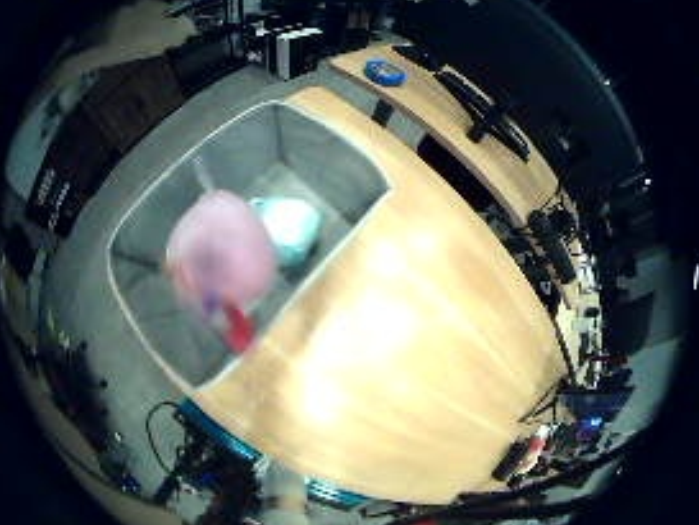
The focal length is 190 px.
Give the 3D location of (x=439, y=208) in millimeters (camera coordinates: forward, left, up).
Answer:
(430, -221, 127)

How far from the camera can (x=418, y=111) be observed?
39.6 cm

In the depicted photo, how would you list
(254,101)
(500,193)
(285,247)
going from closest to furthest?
(285,247) → (500,193) → (254,101)

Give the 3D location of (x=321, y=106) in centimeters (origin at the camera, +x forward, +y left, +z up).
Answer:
(41.3, 7.4, 42.1)

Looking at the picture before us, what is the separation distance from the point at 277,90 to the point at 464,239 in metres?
1.895

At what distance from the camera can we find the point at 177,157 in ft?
3.133

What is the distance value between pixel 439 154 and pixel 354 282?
0.767m

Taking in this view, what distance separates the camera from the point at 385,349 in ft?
1.148

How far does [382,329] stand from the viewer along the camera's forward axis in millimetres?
355

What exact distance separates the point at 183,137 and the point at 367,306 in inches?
71.69

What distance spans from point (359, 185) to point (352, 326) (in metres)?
0.242

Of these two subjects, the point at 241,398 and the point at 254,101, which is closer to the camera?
the point at 241,398

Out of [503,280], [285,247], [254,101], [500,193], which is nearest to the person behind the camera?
[285,247]

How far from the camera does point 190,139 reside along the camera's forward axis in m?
0.992

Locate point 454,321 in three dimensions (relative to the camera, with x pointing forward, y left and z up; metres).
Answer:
(0.391, -0.234, -0.135)

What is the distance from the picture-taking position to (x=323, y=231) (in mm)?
344

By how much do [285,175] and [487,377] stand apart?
68.9 cm

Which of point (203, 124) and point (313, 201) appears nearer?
point (313, 201)

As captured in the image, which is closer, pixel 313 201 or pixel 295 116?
pixel 295 116

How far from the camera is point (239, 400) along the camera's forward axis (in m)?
0.276

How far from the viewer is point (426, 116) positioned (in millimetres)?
398

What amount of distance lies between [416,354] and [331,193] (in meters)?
0.354

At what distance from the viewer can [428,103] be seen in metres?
0.415
